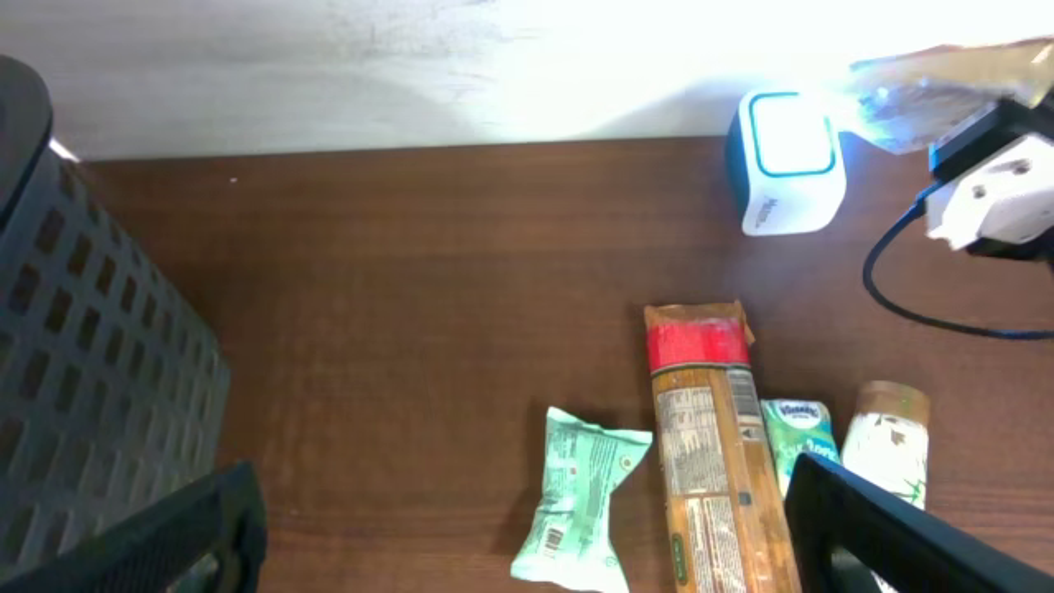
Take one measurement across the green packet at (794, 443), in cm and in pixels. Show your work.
Real span ≈ 4.9 cm
Edges: (770, 449), (831, 435)
Span in the image = √((831 - 770)² + (449 - 435)²) = 63 px
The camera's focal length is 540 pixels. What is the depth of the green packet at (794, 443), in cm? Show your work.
Distance from the camera = focal length · real span / span in the image = 540 · 4.9 / 63 = 42.0 cm
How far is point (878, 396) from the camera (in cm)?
42.3
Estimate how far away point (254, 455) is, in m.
0.46
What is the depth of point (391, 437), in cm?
46.4
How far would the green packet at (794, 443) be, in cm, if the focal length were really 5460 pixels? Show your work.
Distance from the camera = focal length · real span / span in the image = 5460 · 4.9 / 63 = 424.7 cm
